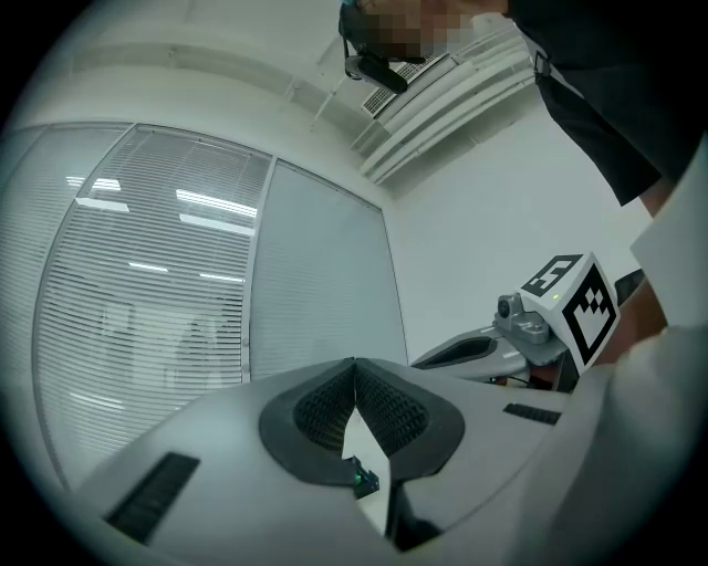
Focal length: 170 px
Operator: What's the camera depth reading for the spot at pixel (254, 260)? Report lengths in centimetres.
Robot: 74.1
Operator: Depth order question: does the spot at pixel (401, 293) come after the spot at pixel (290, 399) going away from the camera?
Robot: Yes
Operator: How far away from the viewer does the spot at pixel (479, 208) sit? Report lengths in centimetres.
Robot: 104.0
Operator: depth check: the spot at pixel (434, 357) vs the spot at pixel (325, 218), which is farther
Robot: spot at pixel (325, 218)
